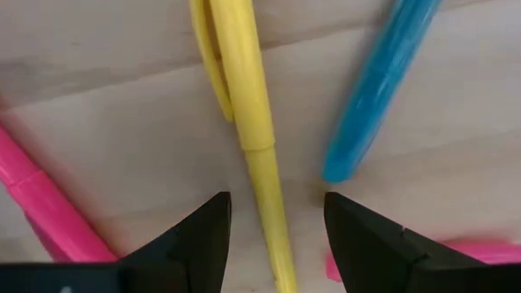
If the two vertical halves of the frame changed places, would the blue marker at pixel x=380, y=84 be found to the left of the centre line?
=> yes
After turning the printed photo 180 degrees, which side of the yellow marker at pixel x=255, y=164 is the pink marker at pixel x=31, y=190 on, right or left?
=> right
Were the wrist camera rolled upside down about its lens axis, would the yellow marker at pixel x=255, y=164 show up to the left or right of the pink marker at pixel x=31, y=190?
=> left
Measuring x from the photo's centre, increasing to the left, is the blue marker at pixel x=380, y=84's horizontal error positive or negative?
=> negative
